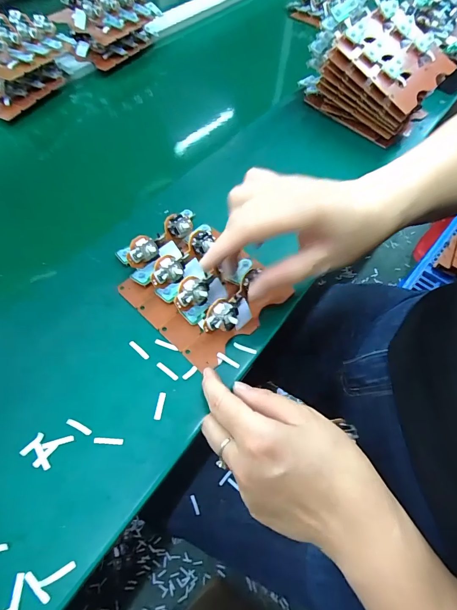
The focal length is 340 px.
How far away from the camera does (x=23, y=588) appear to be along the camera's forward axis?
0.203m

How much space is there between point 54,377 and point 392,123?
0.470 m

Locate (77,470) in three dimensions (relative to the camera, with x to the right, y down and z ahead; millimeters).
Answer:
(-108, 118, 240)

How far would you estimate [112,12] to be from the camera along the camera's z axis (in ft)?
1.751

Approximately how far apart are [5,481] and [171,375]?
13.2 cm

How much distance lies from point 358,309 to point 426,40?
13.50 inches

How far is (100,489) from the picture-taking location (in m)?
0.235

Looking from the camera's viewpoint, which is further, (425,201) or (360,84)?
(360,84)

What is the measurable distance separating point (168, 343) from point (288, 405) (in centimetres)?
11.7

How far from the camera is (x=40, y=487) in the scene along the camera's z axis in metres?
0.233

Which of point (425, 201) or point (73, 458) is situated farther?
point (425, 201)

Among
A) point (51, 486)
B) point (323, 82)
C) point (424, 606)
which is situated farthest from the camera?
point (323, 82)

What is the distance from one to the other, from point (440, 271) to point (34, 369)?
0.835 meters

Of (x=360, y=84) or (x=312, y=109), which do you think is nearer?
(x=360, y=84)

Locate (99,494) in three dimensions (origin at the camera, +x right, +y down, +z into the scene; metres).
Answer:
(-0.089, 0.131, 0.234)

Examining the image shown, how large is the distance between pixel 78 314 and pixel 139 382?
0.091m

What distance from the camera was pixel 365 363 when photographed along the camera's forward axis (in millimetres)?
344

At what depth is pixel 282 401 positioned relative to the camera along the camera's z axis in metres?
0.241

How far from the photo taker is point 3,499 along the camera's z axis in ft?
0.746

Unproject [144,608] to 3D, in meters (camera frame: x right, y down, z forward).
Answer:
(-0.189, 0.680, 0.759)

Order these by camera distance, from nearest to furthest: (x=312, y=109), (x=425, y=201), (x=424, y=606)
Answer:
(x=424, y=606)
(x=425, y=201)
(x=312, y=109)

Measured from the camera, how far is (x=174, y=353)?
0.290m

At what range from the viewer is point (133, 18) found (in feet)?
1.840
